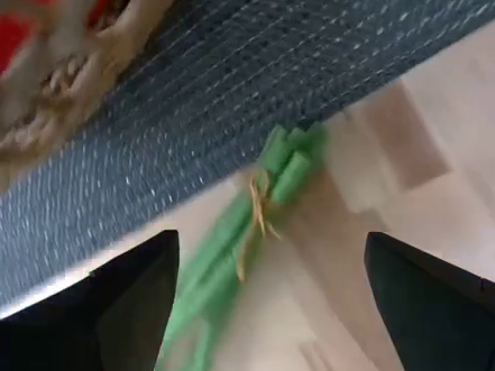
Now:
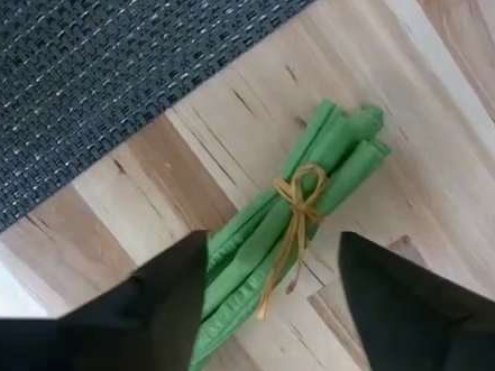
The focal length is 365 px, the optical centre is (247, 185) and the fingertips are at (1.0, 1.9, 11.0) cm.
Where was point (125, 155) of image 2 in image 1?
[357, 108]
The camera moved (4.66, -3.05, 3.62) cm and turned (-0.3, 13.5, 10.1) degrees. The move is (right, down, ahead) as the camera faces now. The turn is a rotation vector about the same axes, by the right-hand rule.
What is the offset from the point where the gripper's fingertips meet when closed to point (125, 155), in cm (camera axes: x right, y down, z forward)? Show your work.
In image 1: (357, 108)
Lens distortion: small
Corrected for the turn = (357, 108) rotated by (0.3, -13.5, -10.1) degrees = (254, 99)
Shift in x = 254 - 125 = 129 px
Pixels from centre = 254 - 247 = 7 px
Depth = (focal length * move right - pixels from centre * move ahead) / shift = (365 * 4.66 - 7 * 3.62) / 129 = (1700.9 - 25.34) / 129 = 1675.56 / 129 = 13.0 cm
Right of the camera = (x - centre x) * depth / focal length = (125 - 247) * 13.0 / 365 = -4.3 cm
Down from the camera = (y - centre y) * depth / focal length = (155 - 185) * 13.0 / 365 = -1.1 cm
Offset = (right, down, depth) - fingertips = (-4.3, -1.1, 13.0) - (1.0, 1.9, 11.0) = (-5.3, -3.0, 2.0) cm
Would closing now pinch that exact spot? no
